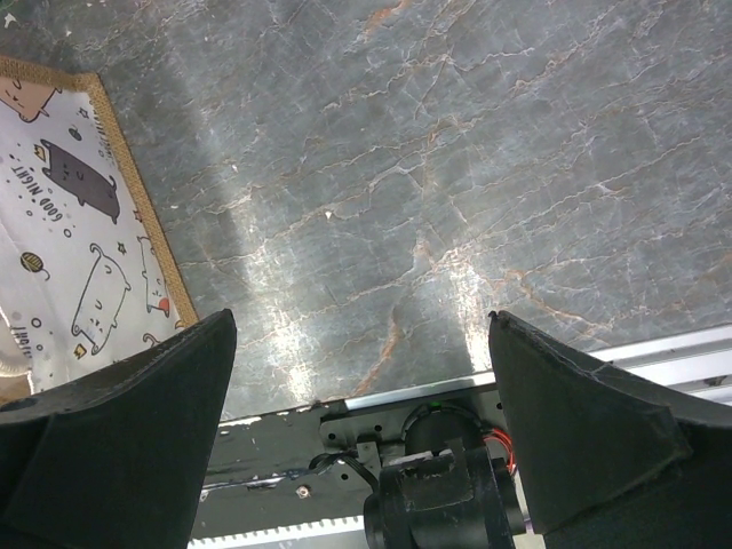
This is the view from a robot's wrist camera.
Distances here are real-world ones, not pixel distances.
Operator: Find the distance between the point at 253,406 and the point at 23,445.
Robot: 13.4 inches
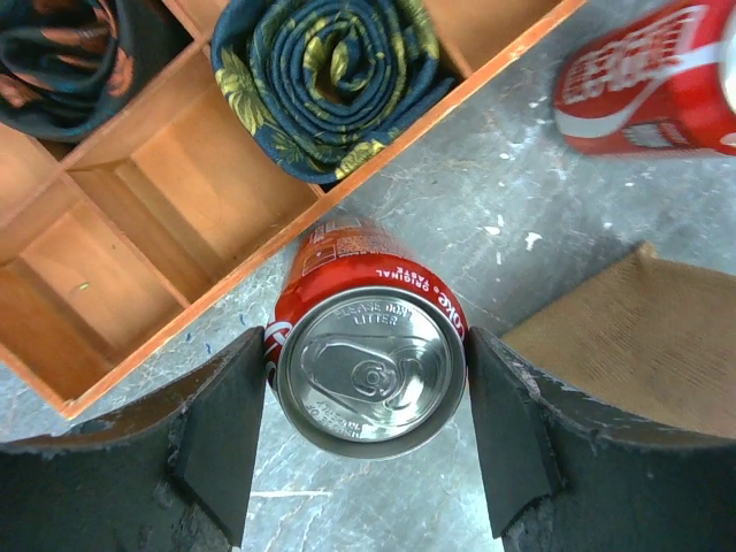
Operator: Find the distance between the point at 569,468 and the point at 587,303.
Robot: 8.7 inches
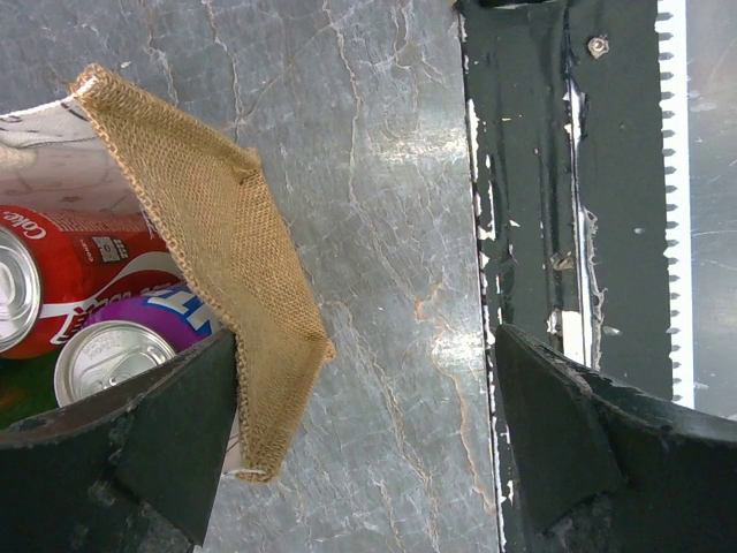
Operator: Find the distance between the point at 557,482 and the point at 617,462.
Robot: 1.1 inches
